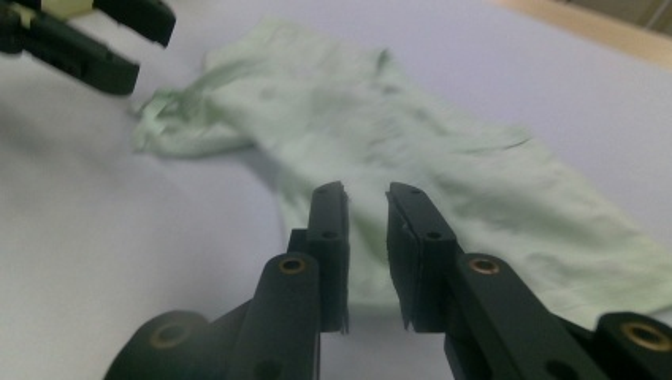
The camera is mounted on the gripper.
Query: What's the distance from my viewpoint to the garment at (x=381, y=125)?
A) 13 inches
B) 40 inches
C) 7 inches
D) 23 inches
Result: C
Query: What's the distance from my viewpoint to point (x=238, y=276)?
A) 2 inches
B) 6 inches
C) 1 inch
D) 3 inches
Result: B
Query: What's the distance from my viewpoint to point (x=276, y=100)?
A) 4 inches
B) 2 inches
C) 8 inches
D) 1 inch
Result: C
